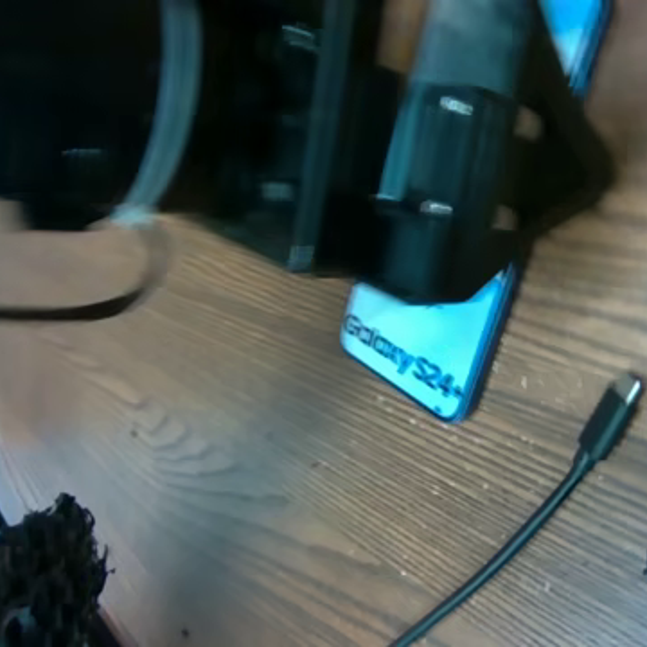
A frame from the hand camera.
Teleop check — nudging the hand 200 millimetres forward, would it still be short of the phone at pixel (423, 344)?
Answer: no
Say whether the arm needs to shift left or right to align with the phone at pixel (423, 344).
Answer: right
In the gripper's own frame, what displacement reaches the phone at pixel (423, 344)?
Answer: right by 11 millimetres, down by 32 millimetres and forward by 132 millimetres
